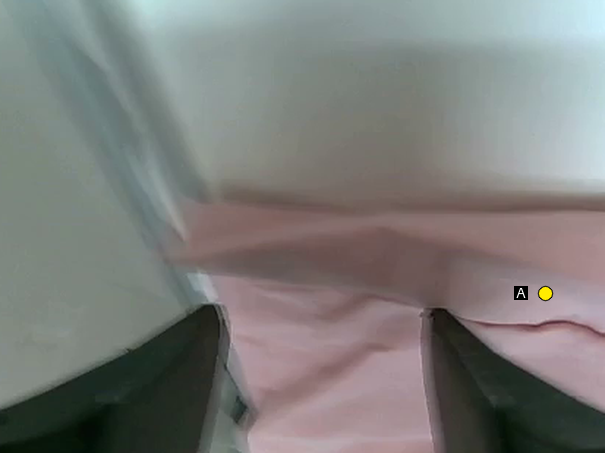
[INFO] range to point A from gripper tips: 0.058 metres
